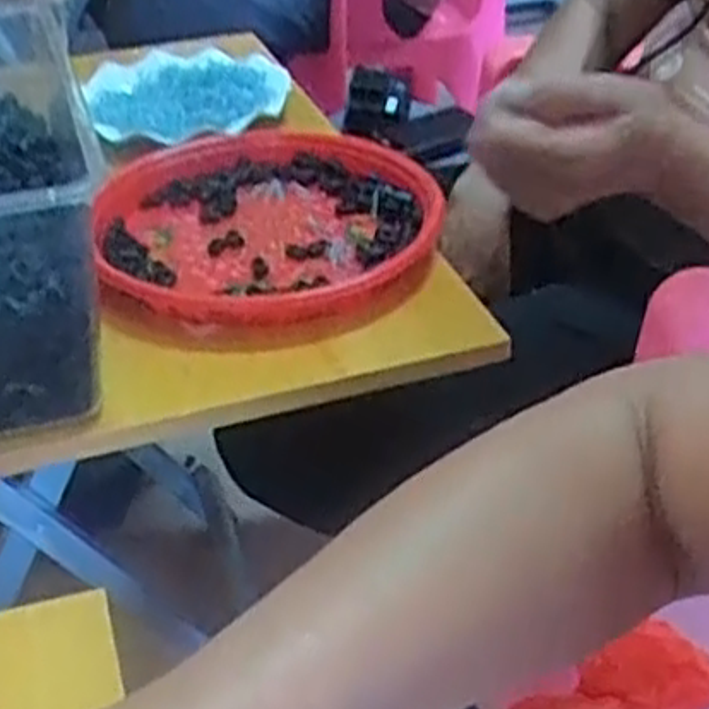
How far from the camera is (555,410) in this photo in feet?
1.185

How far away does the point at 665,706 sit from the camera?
70.3 cm

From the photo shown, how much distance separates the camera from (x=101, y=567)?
2.726 feet

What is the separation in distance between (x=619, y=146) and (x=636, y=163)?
0.059 feet

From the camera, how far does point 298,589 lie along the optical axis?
30.5cm

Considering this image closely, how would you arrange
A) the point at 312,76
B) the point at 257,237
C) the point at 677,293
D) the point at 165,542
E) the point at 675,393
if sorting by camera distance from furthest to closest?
the point at 312,76, the point at 165,542, the point at 257,237, the point at 677,293, the point at 675,393

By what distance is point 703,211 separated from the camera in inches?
23.90

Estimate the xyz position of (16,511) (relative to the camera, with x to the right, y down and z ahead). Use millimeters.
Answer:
(-246, 114, 789)

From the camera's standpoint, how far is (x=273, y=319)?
0.661 meters

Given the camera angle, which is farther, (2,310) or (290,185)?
(290,185)

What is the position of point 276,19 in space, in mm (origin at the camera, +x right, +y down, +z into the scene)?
(-124, -533, 1753)

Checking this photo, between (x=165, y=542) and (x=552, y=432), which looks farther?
(x=165, y=542)

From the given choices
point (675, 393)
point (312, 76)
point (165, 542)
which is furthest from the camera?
point (312, 76)

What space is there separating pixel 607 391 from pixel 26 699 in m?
0.247

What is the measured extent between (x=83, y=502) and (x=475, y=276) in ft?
1.589

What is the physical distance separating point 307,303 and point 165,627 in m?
0.351

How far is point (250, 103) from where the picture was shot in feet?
2.937

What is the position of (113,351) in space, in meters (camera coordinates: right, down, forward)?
(-0.146, -0.001, 0.663)

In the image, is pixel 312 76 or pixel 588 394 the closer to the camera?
pixel 588 394

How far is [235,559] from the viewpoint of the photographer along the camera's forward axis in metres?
1.142

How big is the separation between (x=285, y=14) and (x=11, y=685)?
4.812 feet

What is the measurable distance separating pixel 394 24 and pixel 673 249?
128.5 cm

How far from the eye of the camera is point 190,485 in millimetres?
1142
